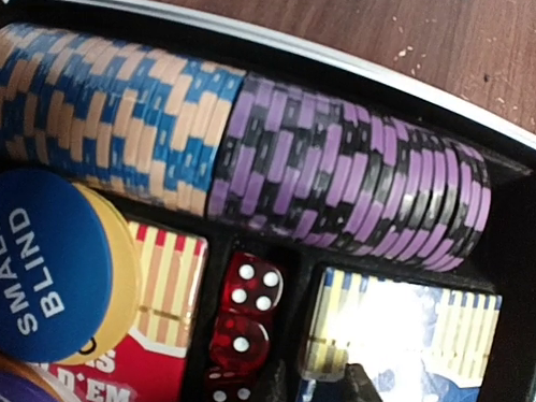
In the wrist camera image, pointing straight at the blue round button at (35,278) requires the gripper to move up.
Relative to the jaws, the side-to-side position of the blue round button at (35,278) is 2.6 in left.
Depth-wise, along the approach, the case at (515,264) lies in front of the fingers by 1.1 in.
Measured against the claw, the case lies right.
In the gripper's own frame, the case's up/down displacement from the approach line is 0.7 in up.
